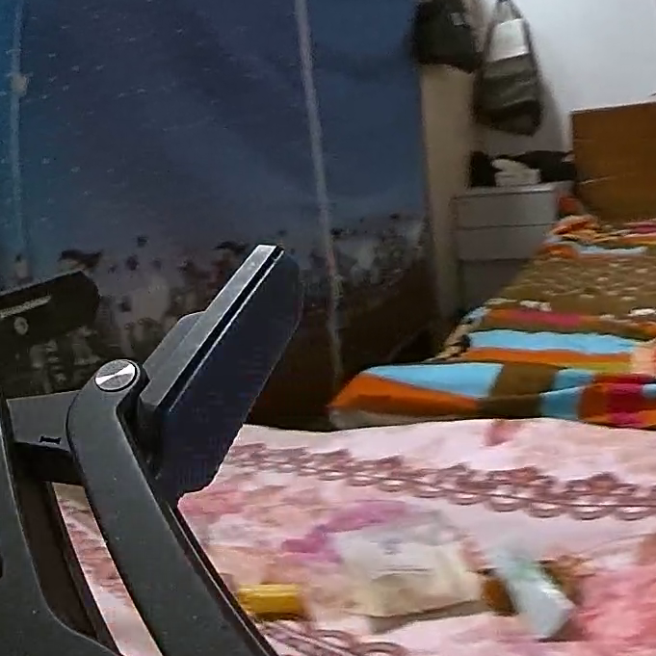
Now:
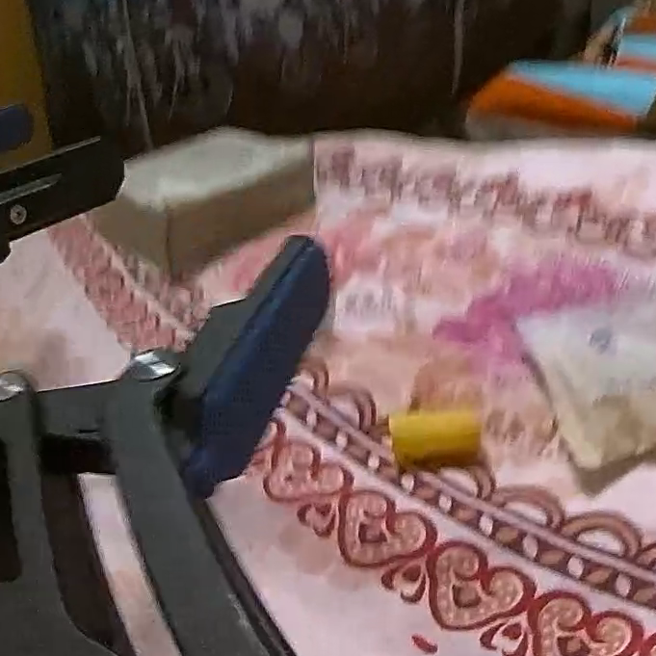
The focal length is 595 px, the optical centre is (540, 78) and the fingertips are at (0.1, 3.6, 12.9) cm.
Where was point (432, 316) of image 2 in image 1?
[279, 538]
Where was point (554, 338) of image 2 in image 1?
[355, 544]
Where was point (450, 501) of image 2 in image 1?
[284, 635]
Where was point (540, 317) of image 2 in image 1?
[348, 533]
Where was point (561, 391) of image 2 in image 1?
[359, 575]
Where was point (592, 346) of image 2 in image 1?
[383, 549]
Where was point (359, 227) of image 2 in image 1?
[232, 486]
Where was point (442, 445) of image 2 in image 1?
[280, 607]
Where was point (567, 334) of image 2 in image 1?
[365, 542]
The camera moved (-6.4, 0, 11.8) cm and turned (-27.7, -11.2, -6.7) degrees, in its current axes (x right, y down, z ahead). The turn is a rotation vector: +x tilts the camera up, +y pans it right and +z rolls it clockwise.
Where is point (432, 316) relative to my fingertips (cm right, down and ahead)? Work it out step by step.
Match in image 1: (279, 538)
Lens distortion: too large to triangulate
Estimated depth ≈ 23.0 cm
Right of the camera ≈ -4.5 cm
Down from the camera ≈ 9.9 cm
From the fingertips = (right, down, depth) - fingertips = (-4.5, 9.9, 23.0) - (0.1, 3.6, 12.9) = (-4.6, 6.3, 10.1) cm
Is that point where the fingertips would close? no
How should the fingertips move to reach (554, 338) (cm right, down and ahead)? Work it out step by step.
Match in image 1: (355, 544)
Lens distortion: too large to triangulate
Estimated depth ≈ 19.9 cm
Right of the camera ≈ 0.5 cm
Down from the camera ≈ 9.3 cm
From the fingertips = (right, down, depth) - fingertips = (0.5, 9.3, 19.9) - (0.1, 3.6, 12.9) = (0.4, 5.7, 7.0) cm
Is that point where the fingertips would close? no
